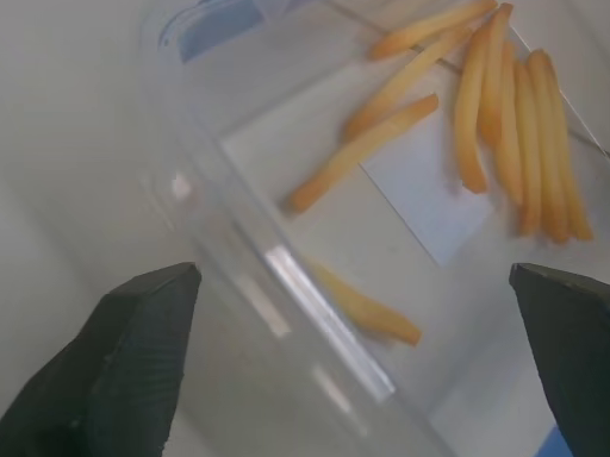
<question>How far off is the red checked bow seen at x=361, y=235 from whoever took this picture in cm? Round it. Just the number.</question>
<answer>Not in frame</answer>
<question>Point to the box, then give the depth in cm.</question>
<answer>x=402, y=189, 16 cm</answer>
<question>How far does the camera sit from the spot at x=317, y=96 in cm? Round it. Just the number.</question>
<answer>16</answer>
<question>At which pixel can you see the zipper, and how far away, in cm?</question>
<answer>No zipper in view</answer>
